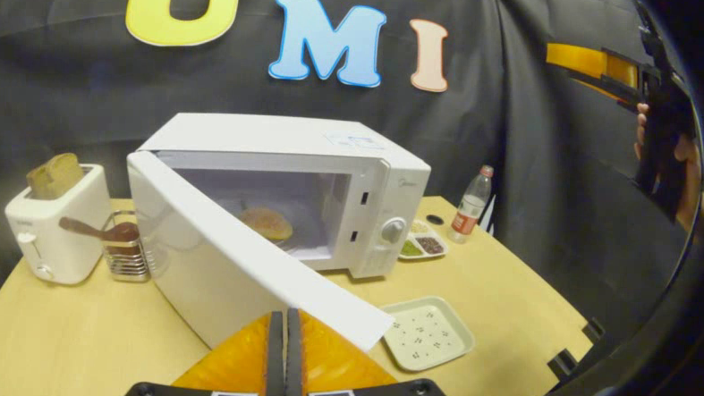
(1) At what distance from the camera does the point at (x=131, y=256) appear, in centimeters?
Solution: 35.8 cm.
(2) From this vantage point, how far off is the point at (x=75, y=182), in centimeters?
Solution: 33.2 cm.
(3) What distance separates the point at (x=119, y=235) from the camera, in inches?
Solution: 13.4 in.
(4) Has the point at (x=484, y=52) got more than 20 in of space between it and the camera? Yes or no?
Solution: Yes.
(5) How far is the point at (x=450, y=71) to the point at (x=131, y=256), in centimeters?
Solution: 118.6 cm.
